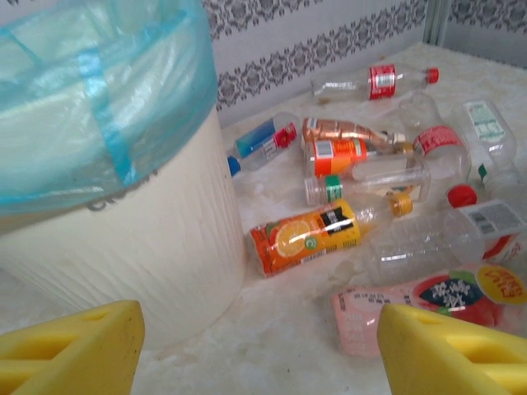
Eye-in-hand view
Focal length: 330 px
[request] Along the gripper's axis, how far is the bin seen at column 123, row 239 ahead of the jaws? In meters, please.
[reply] 0.126 m.
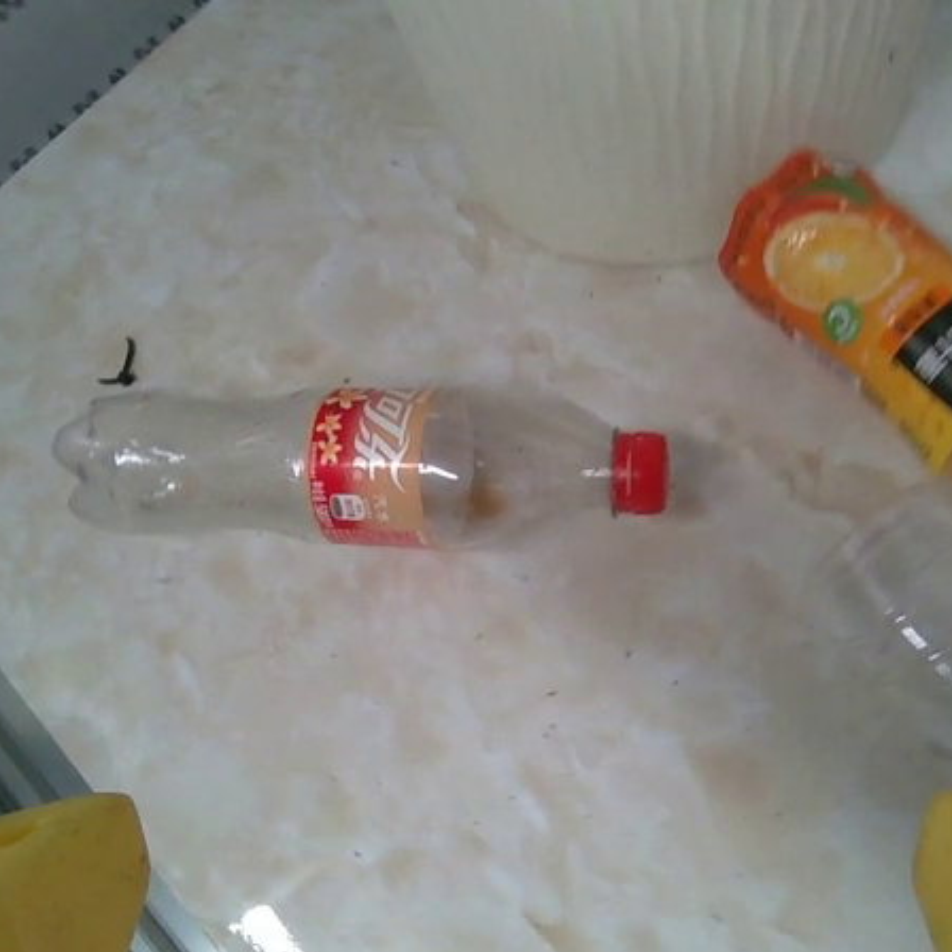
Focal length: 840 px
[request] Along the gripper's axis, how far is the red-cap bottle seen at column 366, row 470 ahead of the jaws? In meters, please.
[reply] 0.205 m.
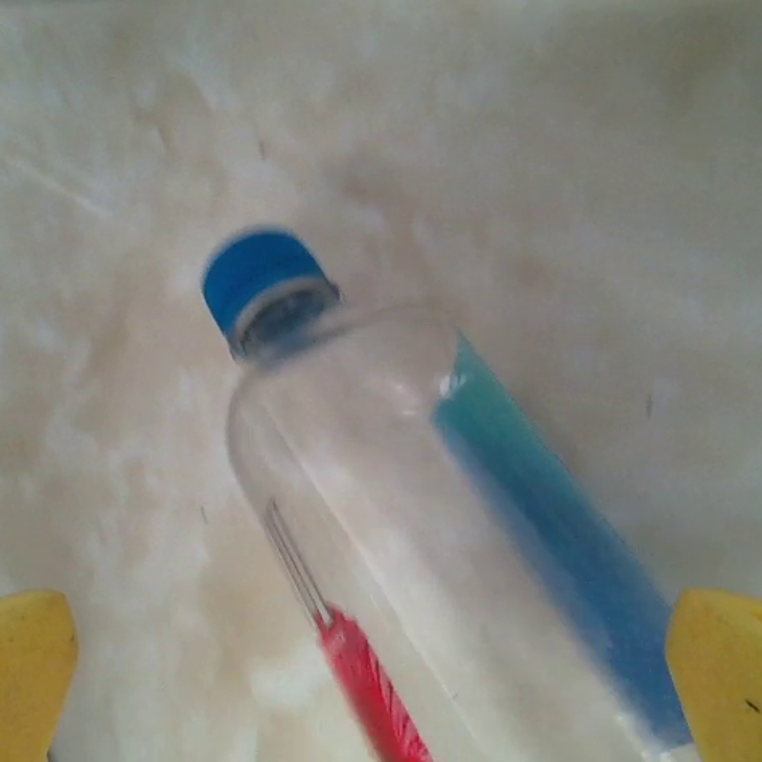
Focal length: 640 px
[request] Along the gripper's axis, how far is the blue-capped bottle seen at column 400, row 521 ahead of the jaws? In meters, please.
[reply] 0.066 m.
